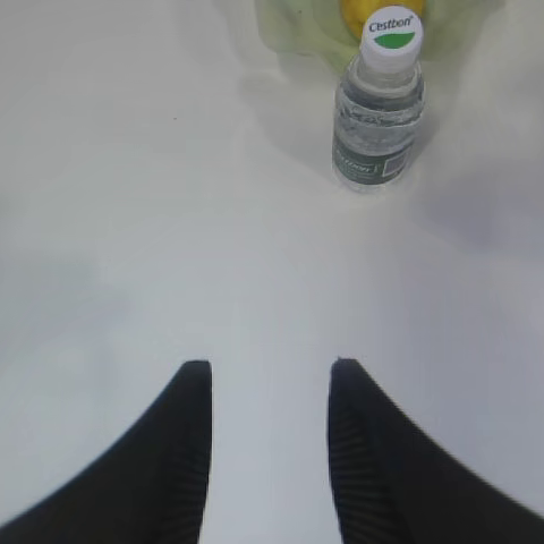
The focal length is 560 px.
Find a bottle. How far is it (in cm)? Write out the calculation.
Position in the image: (380, 93)
Edge pixels: (336, 96), (423, 101)
Span in pixels = √((423 - 336)² + (101 - 96)²) = 87 px
True span ≈ 5.4 cm
Depth = focal length × true span / span in pixels = 560 × 5.4 / 87 = 34.8 cm
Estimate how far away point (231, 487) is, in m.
0.413
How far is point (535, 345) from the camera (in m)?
0.413
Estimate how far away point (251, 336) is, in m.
0.440
